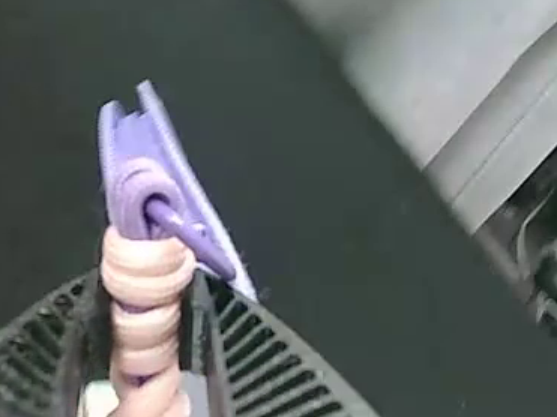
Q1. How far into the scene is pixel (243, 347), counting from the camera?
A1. about 10.7 centimeters

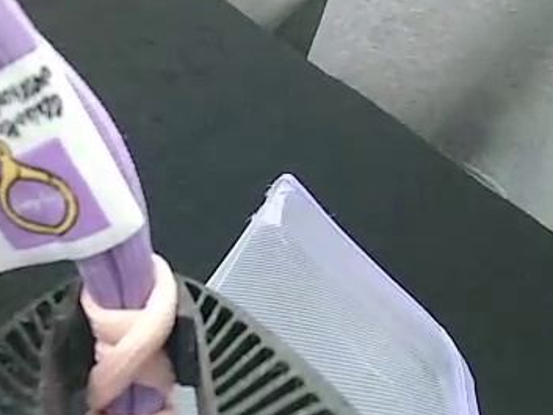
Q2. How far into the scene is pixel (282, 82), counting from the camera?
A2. about 46.4 centimeters

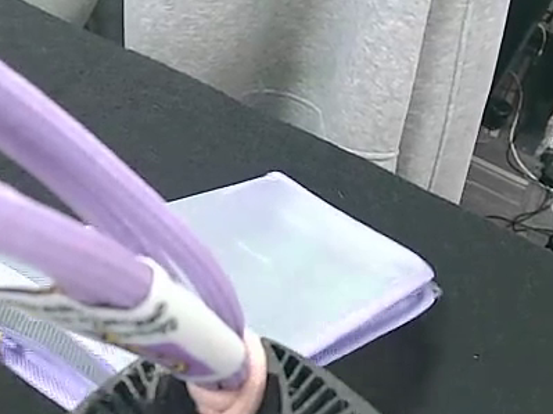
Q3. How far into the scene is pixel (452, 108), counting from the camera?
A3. about 59.1 centimeters

